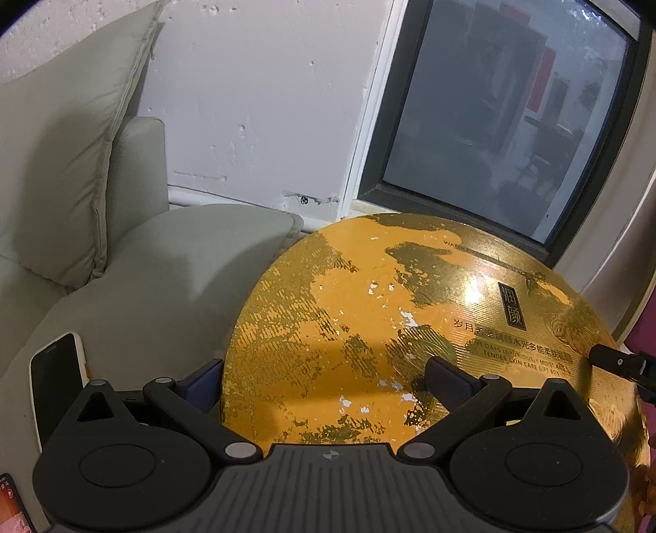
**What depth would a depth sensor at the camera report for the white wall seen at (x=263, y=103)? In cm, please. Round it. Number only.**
40

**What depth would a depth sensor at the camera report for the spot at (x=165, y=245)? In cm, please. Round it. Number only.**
35

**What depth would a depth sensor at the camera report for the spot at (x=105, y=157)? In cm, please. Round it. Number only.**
31

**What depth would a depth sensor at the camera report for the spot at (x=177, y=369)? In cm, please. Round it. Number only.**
25

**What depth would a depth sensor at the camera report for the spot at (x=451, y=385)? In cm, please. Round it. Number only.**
11

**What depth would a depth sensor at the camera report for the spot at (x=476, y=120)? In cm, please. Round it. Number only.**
46

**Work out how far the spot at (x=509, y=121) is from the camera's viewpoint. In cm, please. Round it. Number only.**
44

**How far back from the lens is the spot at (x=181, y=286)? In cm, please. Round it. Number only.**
31

